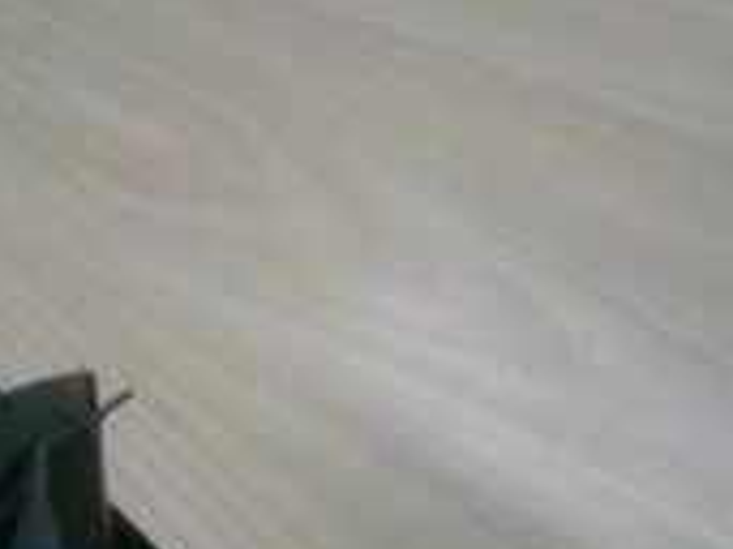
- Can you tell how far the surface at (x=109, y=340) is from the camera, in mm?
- ~181 mm.
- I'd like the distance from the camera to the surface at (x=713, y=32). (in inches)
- ~7 in.
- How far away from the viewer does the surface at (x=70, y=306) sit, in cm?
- ~19 cm.
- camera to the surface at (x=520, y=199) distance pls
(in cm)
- ~17 cm.
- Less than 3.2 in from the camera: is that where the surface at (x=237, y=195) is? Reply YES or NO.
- NO.
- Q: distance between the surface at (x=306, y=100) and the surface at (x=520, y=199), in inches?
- ~2 in.
